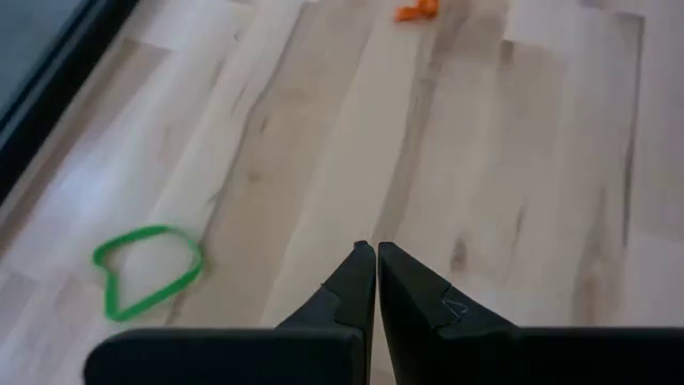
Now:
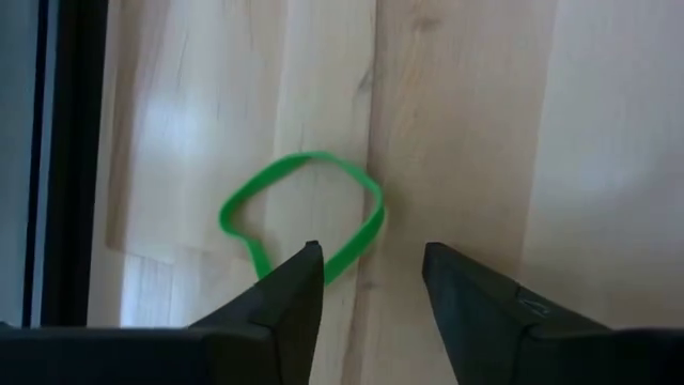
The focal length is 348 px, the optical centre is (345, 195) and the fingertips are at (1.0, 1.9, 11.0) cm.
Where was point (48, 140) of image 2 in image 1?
out of view
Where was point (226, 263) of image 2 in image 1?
[82, 286]
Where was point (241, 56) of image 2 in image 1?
[150, 161]
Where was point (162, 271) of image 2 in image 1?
[26, 285]
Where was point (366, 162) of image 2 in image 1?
[200, 240]
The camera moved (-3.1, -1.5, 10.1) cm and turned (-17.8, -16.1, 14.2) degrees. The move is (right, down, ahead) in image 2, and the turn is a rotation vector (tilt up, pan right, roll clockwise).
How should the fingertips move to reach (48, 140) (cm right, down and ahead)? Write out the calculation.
Same point in image 1: out of view, so can't triangulate
Depth ≈ 14.4 cm
Right of the camera ≈ -12.5 cm
Down from the camera ≈ -2.3 cm
Offset = (right, down, depth) - fingertips = (-12.5, -2.3, 14.4) - (1.0, 1.9, 11.0) = (-13.5, -4.2, 3.4) cm
Would the fingertips close on that exact spot? no
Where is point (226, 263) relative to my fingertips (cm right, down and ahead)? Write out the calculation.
Same point in image 1: (82, 286)
Lens distortion: small
Without the rotation = (82, 286) rotated by (17.8, 16.1, -14.2) degrees = (231, 211)
Parallax in y = 211 - 263 = -52 px
Pixels from centre = 211 - 195 = 16 px
Depth = (focal length · move down - pixels from centre · move ahead) / parallax = (348 · (-1.5) - 16 · 10.1) / (-52) = (-522 - 161.6) / (-52) = -683.6 / (-52) = 13.1 cm
Right of the camera = (x - centre x) · depth / focal length = (226 - 345) · 13.1 / 348 = -4.5 cm
Down from the camera = (y - centre y) · depth / focal length = (263 - 195) · 13.1 / 348 = 2.6 cm
Offset = (right, down, depth) - fingertips = (-4.5, 2.6, 13.1) - (1.0, 1.9, 11.0) = (-5.5, 0.7, 2.1) cm
Would the fingertips close on that exact spot? no
